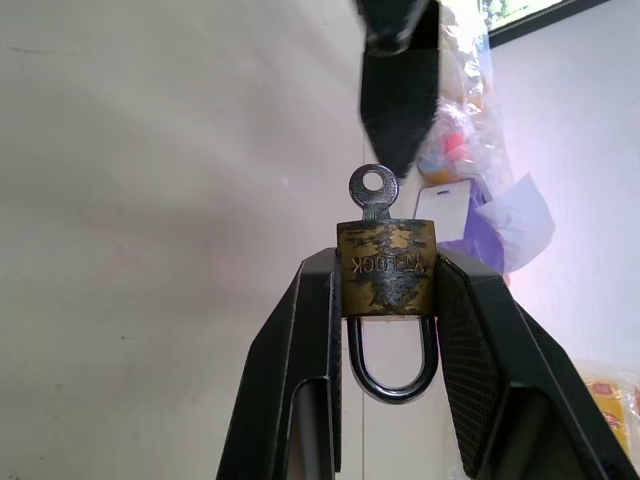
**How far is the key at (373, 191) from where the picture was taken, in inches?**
4.1 inches.

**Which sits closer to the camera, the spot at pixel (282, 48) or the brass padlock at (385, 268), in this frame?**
the brass padlock at (385, 268)

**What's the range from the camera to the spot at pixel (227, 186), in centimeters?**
21.5 centimeters.

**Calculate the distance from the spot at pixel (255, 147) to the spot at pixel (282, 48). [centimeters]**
It's about 9.8 centimeters.

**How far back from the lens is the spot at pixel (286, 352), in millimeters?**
I'd say 64 millimeters.

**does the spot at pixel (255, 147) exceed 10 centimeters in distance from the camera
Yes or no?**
yes

